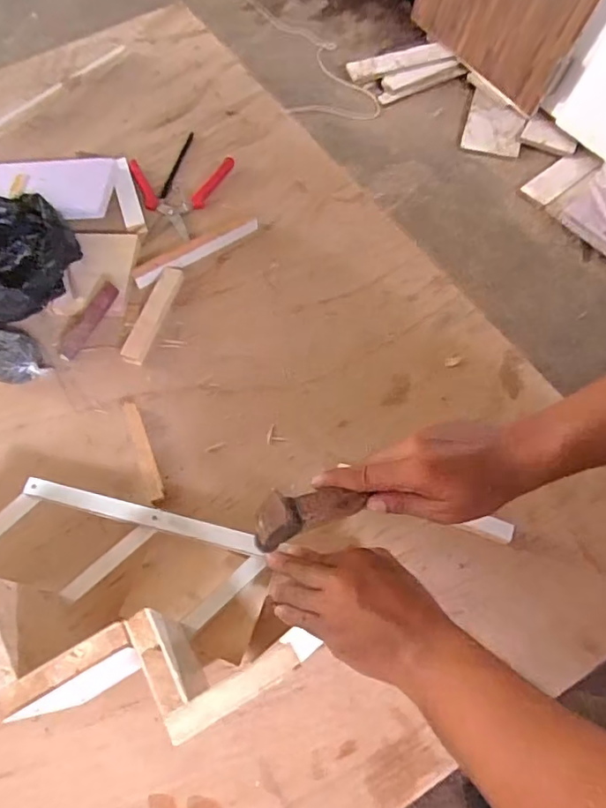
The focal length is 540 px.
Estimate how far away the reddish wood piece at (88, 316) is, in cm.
68.0
